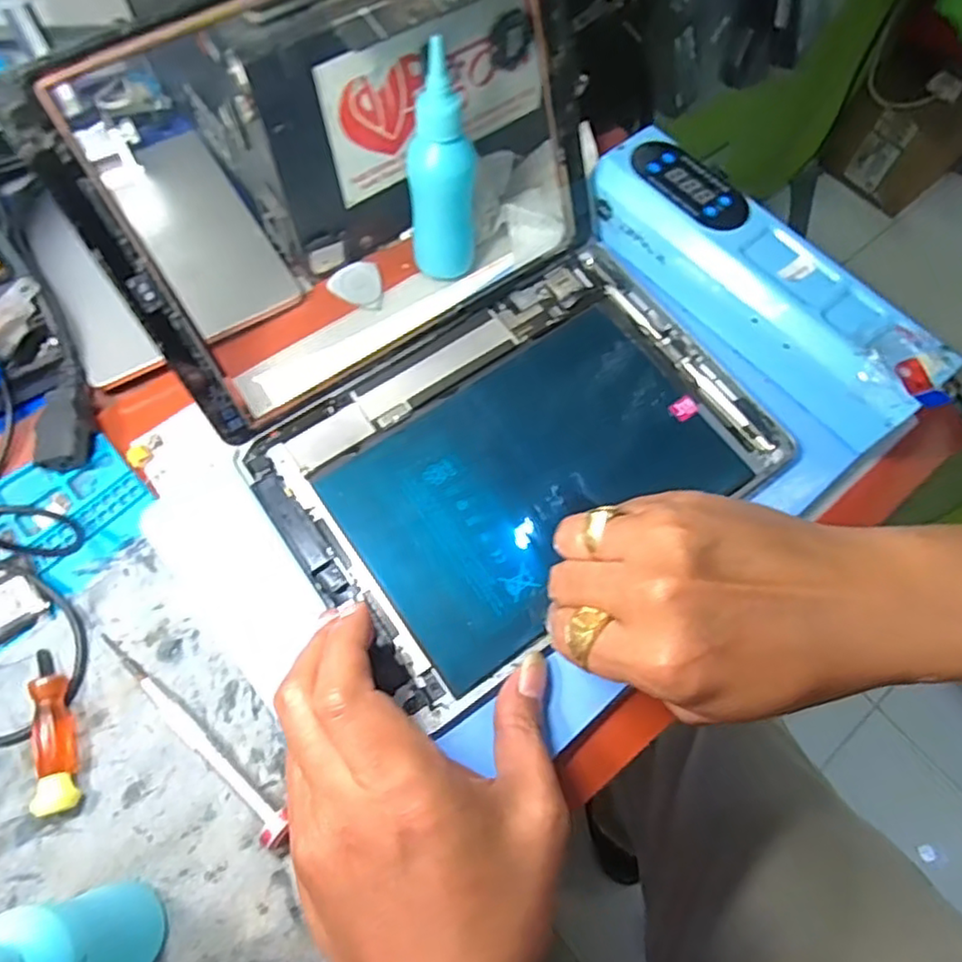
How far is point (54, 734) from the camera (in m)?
0.272
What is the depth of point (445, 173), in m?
0.320
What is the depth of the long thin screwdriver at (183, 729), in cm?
27.9
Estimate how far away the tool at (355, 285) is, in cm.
37.9
